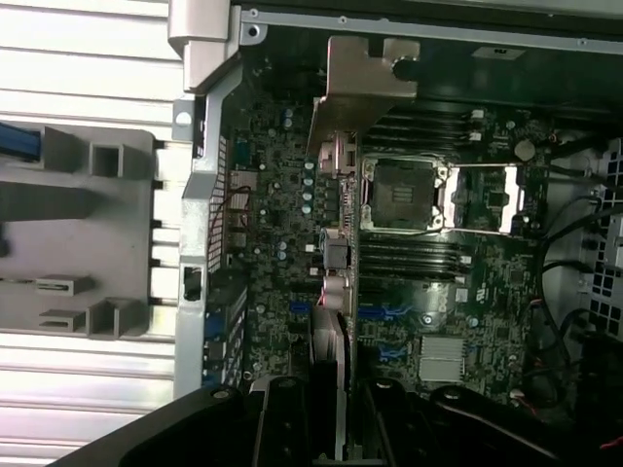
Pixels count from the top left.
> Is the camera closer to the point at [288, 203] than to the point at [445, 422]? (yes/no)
No.
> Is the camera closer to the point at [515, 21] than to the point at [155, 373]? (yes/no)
Yes.
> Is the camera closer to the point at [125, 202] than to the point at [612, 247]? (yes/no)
No.
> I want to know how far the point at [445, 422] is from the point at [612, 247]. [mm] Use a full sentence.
Going straight from the point at [445, 422] to the point at [612, 247] covers 292 mm.
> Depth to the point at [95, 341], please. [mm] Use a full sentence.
The camera is separated from the point at [95, 341] by 394 mm.
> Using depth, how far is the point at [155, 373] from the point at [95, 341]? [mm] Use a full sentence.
Taking depth into account, the point at [155, 373] and the point at [95, 341] are 69 mm apart.
